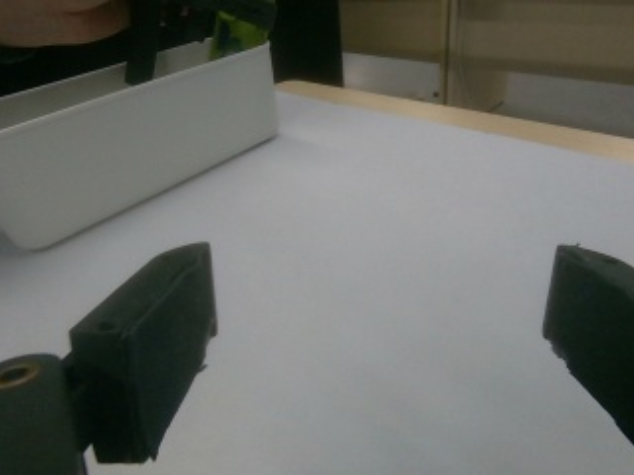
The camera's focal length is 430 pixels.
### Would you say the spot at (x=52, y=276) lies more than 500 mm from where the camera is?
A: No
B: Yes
A: No

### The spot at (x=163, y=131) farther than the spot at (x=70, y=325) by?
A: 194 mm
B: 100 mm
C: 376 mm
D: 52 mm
B: 100 mm

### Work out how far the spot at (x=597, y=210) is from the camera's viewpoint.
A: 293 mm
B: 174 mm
A: 293 mm

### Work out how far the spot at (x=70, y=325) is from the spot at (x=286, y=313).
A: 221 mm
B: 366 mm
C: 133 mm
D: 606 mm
C: 133 mm

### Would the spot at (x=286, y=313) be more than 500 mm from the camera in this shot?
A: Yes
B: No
B: No

